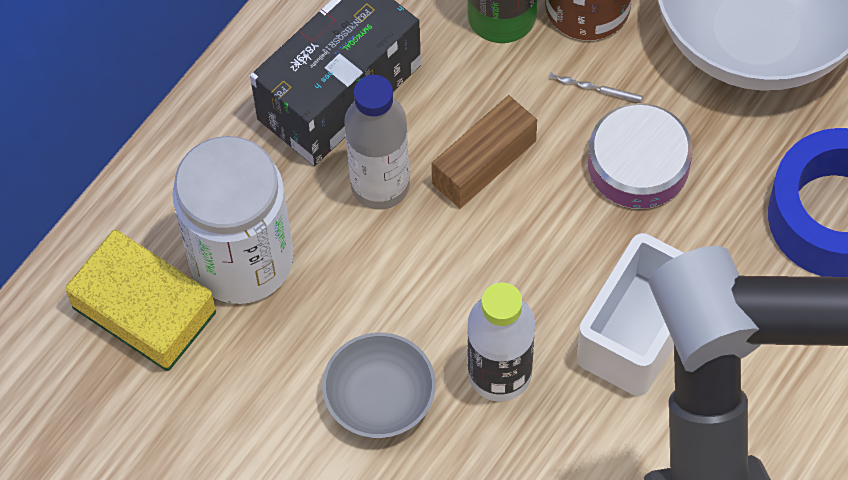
Input: Distance, the bottle @ (500,343) to the spot at pixel (116,247)? Tell me briefly.
Output: My estimate is 0.3 meters.
Input: Can you tell how far the bottle @ (500,343) is from the camera? Tell me briefly.
Output: Close to 1.8 meters.
Input: Depth of the bin @ (628,321) from the viewer? Tell me briefly.
Output: 1.9 meters or so.
Input: depth of the spot at pixel (740,69)
Tell me briefly.
Output: Looks like 2.0 meters.
Input: Let me know the depth of the spot at pixel (122,303). Tell me briefly.
Output: It's roughly 1.9 meters from the lens.
Input: In this picture, how far from the camera is the spot at pixel (116,247)? Tell me briefly.
Output: It's 1.9 meters away.
Input: Please report the distance between the lens and the spot at pixel (807,76). Tell me briefly.
Output: About 1.9 meters.
Input: Where along the depth axis is the spot at pixel (757,435), counting from the camera? Tell me briefly.
Output: Approximately 1.9 meters.
